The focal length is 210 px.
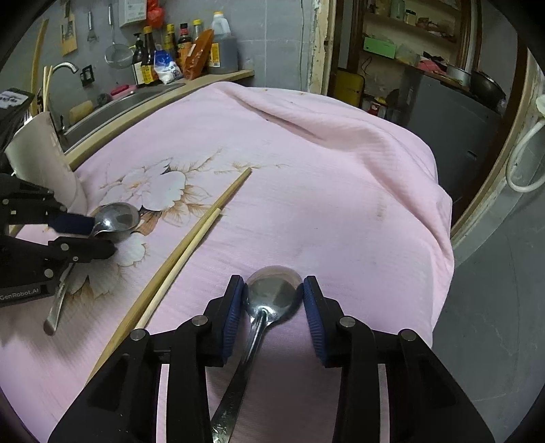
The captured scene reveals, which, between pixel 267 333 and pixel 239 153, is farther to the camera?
pixel 239 153

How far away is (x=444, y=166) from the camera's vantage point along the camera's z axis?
29.67 inches

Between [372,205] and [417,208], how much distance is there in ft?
0.143

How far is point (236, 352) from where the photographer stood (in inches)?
3.90

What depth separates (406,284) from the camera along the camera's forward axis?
0.118 metres

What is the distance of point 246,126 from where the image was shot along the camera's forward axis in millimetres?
250

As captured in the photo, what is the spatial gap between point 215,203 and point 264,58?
67.0 centimetres

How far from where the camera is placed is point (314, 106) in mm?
257

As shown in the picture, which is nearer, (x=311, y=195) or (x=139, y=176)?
(x=311, y=195)

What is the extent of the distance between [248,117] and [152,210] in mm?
186

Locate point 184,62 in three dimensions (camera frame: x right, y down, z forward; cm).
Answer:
(-33.5, -64.1, 57.4)

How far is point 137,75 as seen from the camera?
0.547m

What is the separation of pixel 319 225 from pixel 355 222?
0.095ft

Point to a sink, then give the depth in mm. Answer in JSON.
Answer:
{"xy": [129, 98], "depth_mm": 565}

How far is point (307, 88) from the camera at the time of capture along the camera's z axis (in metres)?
0.574

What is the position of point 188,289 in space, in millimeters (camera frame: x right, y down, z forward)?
(-52, 40, 123)

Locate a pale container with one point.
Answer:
(44,160)

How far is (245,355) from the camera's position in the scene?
93mm

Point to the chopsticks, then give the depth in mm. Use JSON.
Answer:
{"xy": [191, 245], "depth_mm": 142}

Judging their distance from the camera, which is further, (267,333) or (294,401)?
(267,333)
